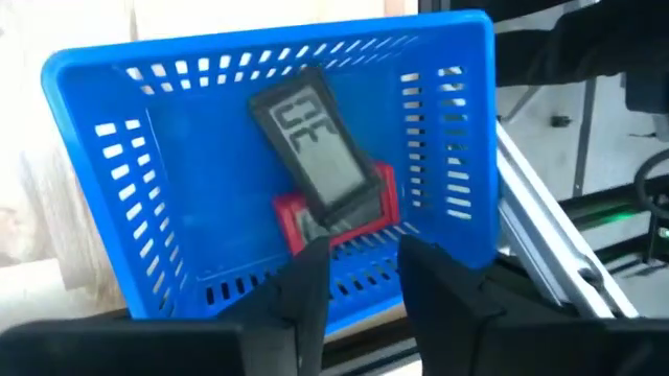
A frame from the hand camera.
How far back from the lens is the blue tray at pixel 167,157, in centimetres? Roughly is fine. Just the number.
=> 16
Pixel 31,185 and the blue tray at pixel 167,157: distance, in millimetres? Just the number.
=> 53
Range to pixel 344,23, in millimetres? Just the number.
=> 116
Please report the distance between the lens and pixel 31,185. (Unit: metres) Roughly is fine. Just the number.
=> 0.14
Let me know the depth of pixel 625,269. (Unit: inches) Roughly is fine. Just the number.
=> 11
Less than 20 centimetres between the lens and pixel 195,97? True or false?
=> true
